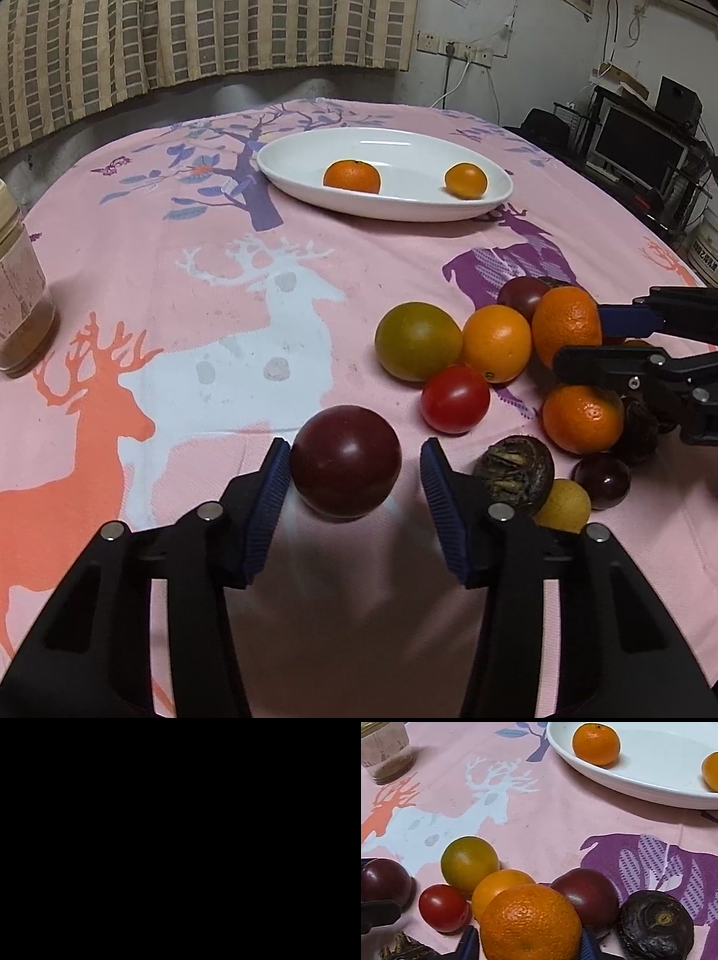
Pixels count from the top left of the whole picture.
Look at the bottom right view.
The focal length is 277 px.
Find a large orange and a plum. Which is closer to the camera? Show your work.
Large orange: at (530, 932), depth ≈ 10.5 cm
Plum: at (384, 881), depth ≈ 16.8 cm
Depths: 10.5 < 16.8
Closer: large orange
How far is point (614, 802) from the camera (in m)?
0.216
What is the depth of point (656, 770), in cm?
23.6
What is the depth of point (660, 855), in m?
0.176
